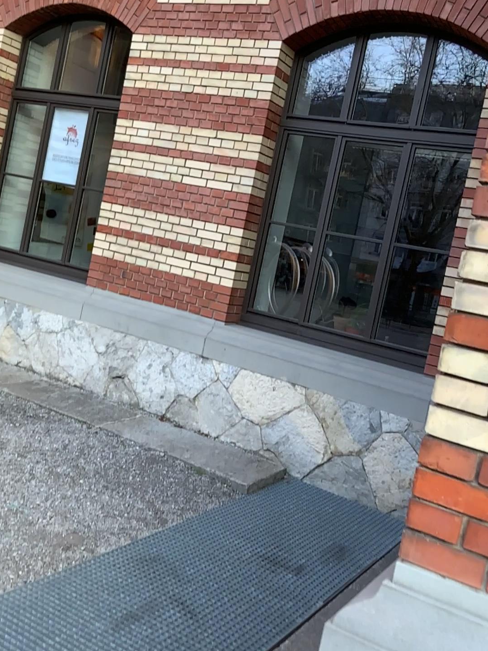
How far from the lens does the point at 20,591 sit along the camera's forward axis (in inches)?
126

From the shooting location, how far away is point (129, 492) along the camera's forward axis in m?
4.49

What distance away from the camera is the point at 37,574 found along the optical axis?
336cm

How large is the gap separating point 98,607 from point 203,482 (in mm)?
1770

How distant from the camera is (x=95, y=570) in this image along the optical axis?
3.49 metres

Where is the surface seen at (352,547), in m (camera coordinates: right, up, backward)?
(0.64, -1.30, -4.33)

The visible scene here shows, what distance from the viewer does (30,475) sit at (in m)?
4.44

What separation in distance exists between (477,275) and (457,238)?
0.10m

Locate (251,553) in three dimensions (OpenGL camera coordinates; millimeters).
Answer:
(40, -1239, -4014)

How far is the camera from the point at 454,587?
1.56 meters

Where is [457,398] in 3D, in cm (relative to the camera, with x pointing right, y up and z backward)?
(46, -16, -157)

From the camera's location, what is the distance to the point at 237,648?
10.0 feet

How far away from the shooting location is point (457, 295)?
1.56 m

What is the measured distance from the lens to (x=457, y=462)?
5.10 ft
